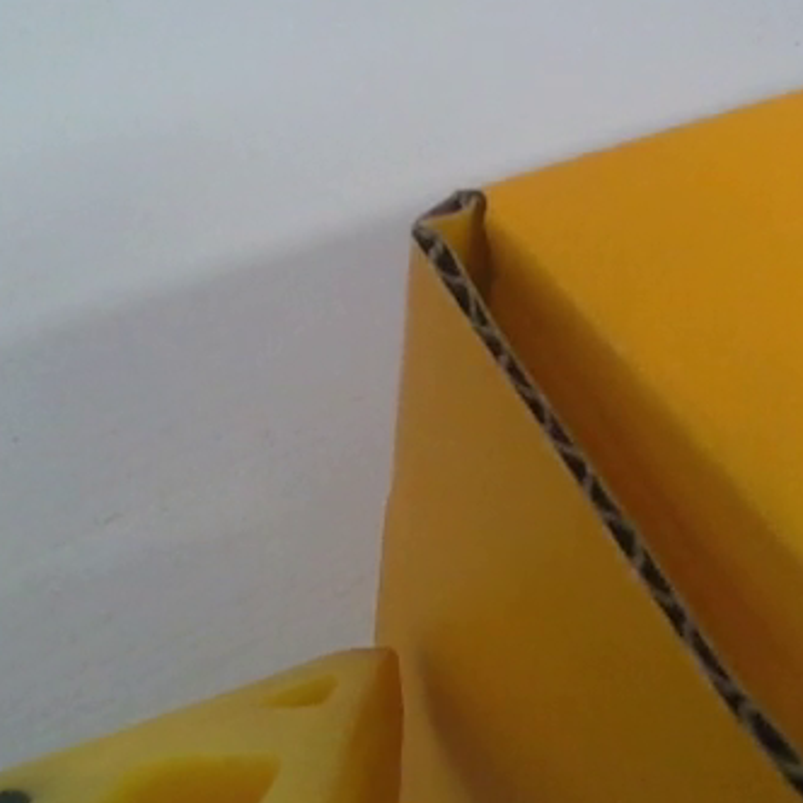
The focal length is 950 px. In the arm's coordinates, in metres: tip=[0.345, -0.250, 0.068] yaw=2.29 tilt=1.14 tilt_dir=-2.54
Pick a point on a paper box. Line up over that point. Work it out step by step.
Paper box: at (799, 388)
Going straight down, the gripper lands at: (517, 697)
Offset right in the image ≈ 0.007 m
Offset up in the image ≈ 0.005 m
Image right, in the arm's axes = (cos(yaw), sin(yaw)) = (cos(2.29), sin(2.29)) = (-0.659, 0.752)
Image up, in the arm's axes = (-sin(yaw), cos(yaw)) = (-0.752, -0.659)
Move = offset right × image right + offset up × image up = 0.007 × (-0.659, 0.752) + 0.005 × (-0.752, -0.659) = (-0.008, 0.002) m
Target = tip + move = (0.345, -0.250) + (-0.008, 0.002) = (0.337, -0.248) m
Distance to move = √((-0.008)² + 0.002²) = 0.008 m
Lined up before moving (within 0.02 m)? 0.008 < 0.02, so yes
